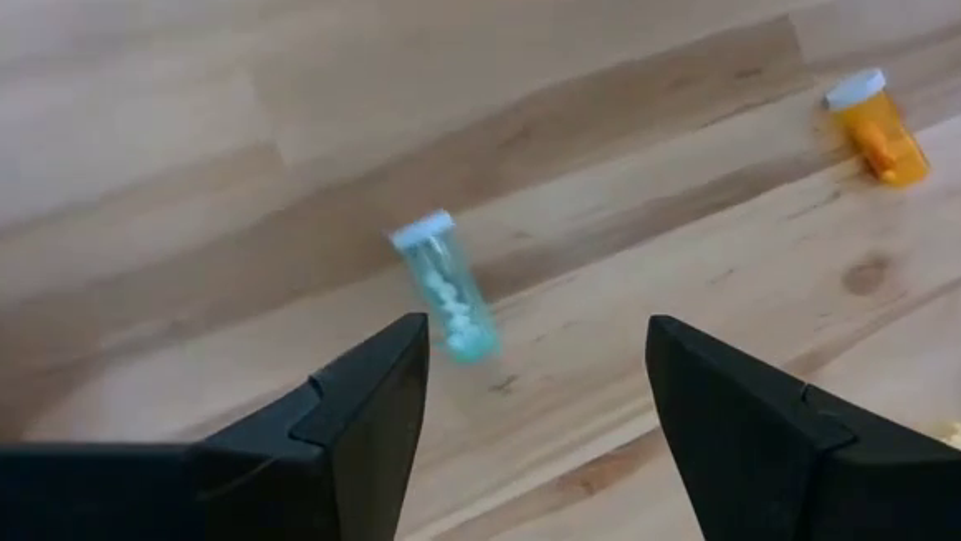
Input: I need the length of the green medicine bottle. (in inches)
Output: 2.8
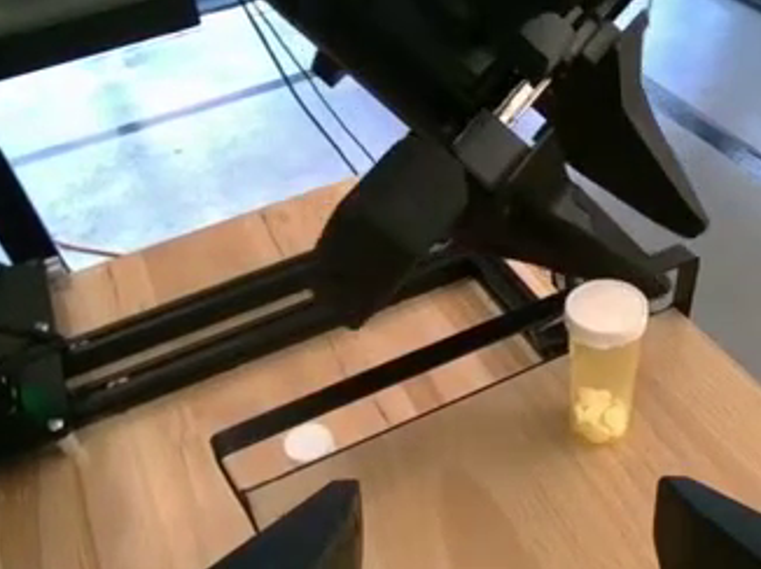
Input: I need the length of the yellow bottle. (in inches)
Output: 2.4
